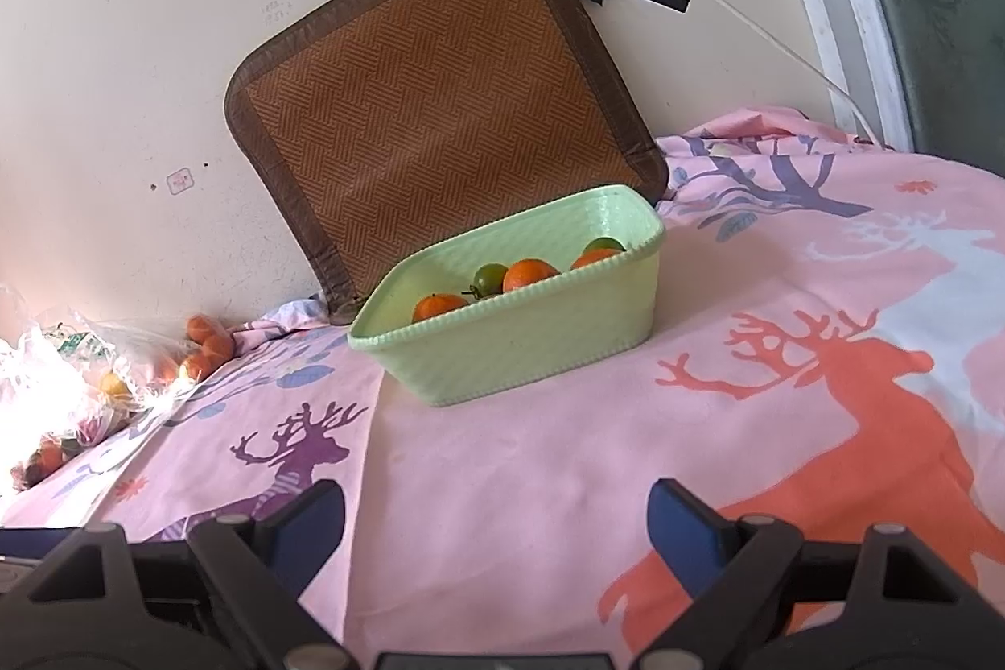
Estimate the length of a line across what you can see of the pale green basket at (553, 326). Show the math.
Physical size ≈ 14.3 cm
Edges: (366, 352), (658, 252)
Size in the image = sqrt((658 - 366)^2 + (352 - 252)^2) = 309 px
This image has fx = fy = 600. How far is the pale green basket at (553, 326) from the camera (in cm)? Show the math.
Distance = focal length * physical size / size in the image = 600 * 14.3 / 309 = 27.8 cm
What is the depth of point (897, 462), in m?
0.161
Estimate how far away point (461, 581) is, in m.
0.196
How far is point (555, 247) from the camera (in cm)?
40.6
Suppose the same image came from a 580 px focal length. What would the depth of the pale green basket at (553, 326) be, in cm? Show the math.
Distance = focal length * physical size / size in the image = 580 * 14.3 / 309 = 26.8 cm
